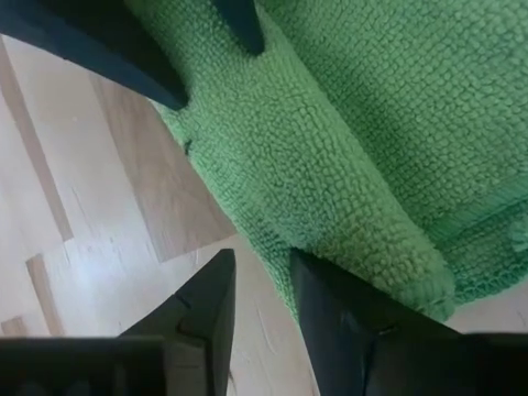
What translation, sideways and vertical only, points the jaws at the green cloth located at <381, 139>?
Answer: 0.033m to the right / 0.036m up
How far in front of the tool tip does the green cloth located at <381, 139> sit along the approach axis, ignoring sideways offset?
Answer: 0.006m
